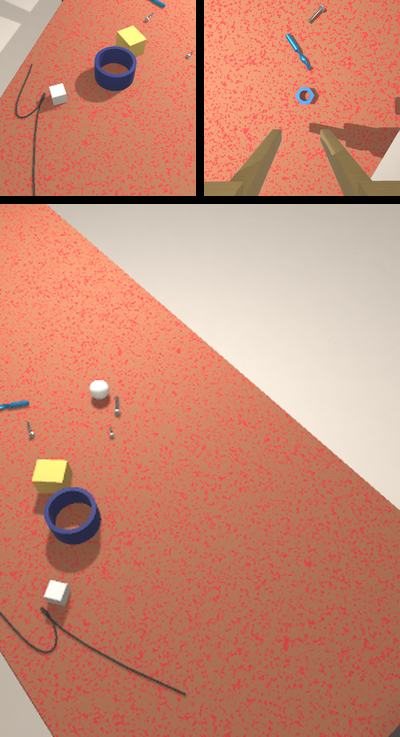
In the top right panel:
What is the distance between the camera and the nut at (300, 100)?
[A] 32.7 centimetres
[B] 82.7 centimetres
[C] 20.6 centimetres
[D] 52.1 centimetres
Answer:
C
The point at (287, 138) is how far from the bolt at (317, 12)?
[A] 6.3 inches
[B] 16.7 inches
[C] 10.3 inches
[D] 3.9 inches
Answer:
C
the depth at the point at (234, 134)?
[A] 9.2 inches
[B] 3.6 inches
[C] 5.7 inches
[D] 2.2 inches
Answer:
A
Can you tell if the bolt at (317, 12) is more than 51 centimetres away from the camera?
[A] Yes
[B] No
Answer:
B
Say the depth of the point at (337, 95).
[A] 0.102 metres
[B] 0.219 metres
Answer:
B
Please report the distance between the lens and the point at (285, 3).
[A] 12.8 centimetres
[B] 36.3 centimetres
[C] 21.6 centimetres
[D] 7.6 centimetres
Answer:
C
